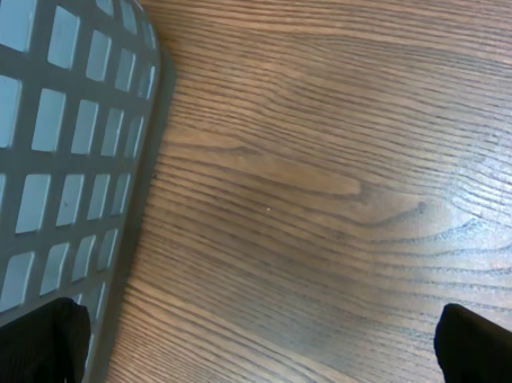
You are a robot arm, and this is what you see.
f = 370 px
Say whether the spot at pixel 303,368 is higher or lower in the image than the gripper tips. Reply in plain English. The spot at pixel 303,368 is lower in the image.
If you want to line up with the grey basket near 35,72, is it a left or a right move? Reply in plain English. Relative to my fingers, the grey basket near 35,72 is on my left.
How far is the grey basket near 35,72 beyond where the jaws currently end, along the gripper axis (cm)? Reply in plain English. Looking down the gripper's axis, the fingertips are behind the grey basket near 35,72 by 7.4cm.
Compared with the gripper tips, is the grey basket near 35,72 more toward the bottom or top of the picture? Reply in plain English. The grey basket near 35,72 is closer to the top edge than the gripper tips.
